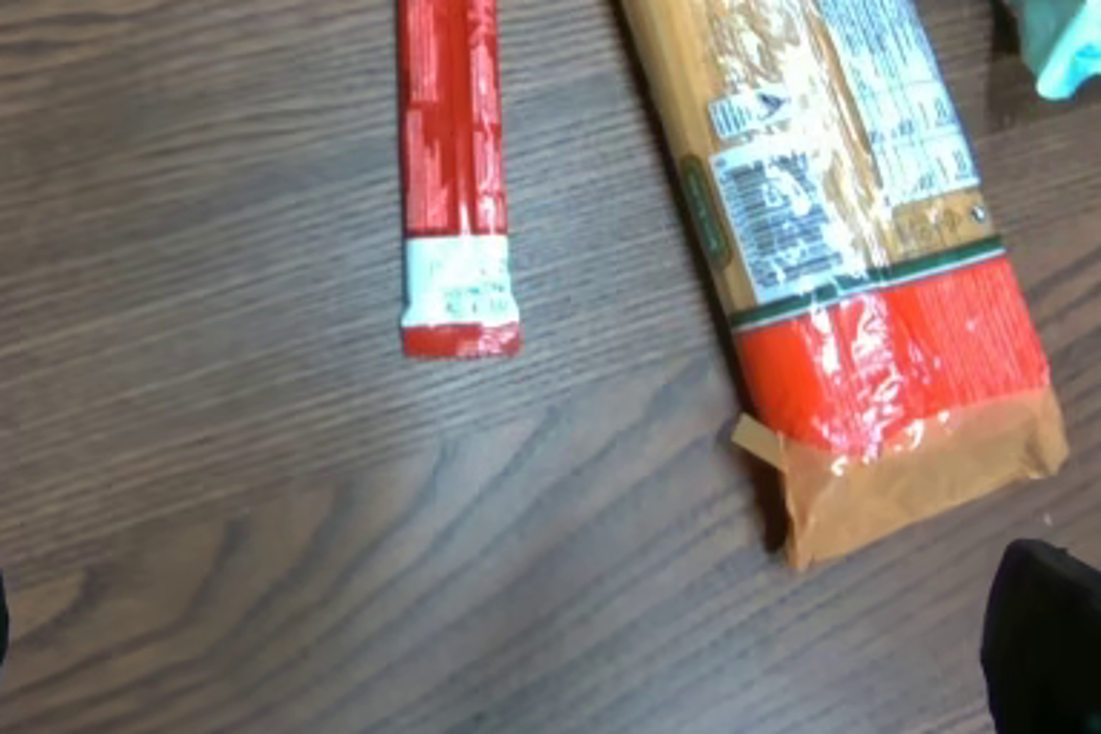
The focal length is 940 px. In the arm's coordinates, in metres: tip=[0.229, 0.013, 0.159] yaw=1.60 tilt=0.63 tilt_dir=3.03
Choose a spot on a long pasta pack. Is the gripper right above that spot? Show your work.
Long pasta pack: pixel (910, 420)
Where the gripper would land: (411, 482)
Offset right in the image: about 0.133 m
Offset up in the image: about 0.018 m
Image right, in the arm's axes = (cos(yaw), sin(yaw)) = (cos(1.60), sin(1.60)) = (-0.029, 1.000)
Image up, in the arm's axes = (-sin(yaw), cos(yaw)) = (-1.000, -0.029)
Move = offset right * image right + offset up * image up = 0.133 * (-0.029, 1.000) + 0.018 * (-1.000, -0.029) = (-0.022, 0.132) m
Goal = tip + move = (0.229, 0.013) + (-0.022, 0.132) = (0.207, 0.145) m
Distance to move = sqrt((-0.022)^2 + 0.132^2) = 0.134 m
Lined up (within 0.02 m)? 0.134 >= 0.02, so no
